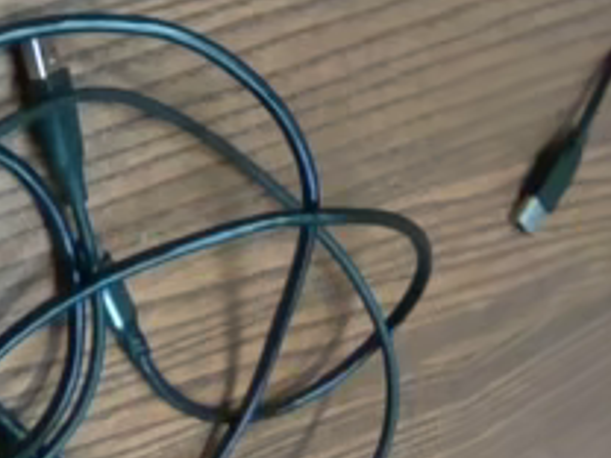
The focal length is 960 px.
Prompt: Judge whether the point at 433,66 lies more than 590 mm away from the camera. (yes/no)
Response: no

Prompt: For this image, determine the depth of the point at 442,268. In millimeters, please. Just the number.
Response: 391

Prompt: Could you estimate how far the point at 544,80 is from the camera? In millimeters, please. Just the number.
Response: 413

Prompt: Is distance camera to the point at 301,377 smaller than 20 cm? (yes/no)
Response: no

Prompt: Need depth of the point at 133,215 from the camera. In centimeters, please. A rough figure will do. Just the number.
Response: 28

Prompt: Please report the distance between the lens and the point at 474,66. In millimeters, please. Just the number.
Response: 381

